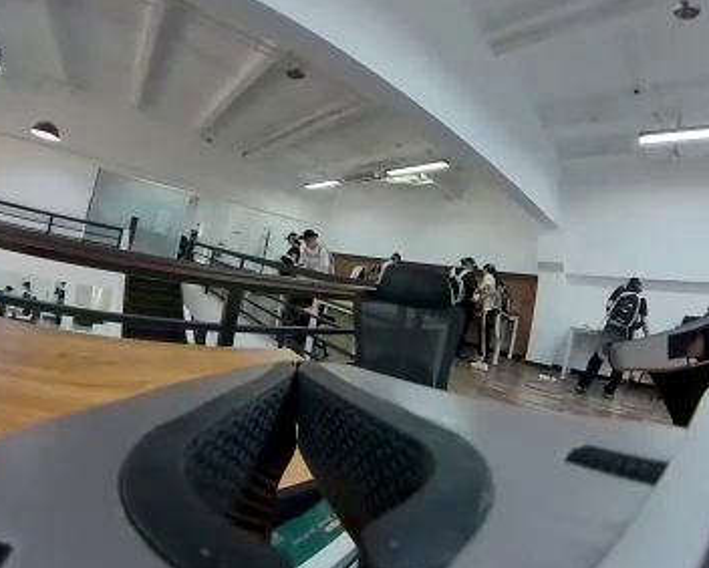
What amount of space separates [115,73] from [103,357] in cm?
571.5

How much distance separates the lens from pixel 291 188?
6.078m

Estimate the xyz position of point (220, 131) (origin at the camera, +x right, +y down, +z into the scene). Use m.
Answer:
(-2.761, -3.142, 5.363)

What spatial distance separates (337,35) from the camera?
3.972 feet

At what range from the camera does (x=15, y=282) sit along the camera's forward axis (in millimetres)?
3157

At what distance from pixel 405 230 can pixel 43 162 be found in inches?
284.71

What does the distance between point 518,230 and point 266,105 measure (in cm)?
475.1

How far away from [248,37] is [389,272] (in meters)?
3.496

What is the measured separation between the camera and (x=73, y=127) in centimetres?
360.1

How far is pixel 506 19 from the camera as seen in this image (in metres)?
2.123

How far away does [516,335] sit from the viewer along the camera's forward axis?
15.894 feet

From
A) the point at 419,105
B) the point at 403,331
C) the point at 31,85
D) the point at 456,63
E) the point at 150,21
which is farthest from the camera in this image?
the point at 31,85

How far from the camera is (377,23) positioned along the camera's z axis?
1.394 meters

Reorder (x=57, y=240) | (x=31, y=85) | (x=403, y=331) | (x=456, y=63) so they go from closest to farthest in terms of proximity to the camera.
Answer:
(x=57, y=240), (x=403, y=331), (x=456, y=63), (x=31, y=85)

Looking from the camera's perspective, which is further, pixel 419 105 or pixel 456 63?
pixel 456 63

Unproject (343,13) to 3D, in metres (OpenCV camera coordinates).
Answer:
(0.003, -1.420, 1.217)

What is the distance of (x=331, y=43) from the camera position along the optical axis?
3.918ft

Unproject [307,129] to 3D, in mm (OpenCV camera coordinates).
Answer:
(-761, -2647, 4725)

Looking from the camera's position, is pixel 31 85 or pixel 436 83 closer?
pixel 436 83

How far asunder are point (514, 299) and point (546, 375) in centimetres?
128.2

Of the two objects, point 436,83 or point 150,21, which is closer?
point 436,83

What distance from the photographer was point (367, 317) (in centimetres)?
138.8

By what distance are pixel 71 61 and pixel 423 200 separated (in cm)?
704.4
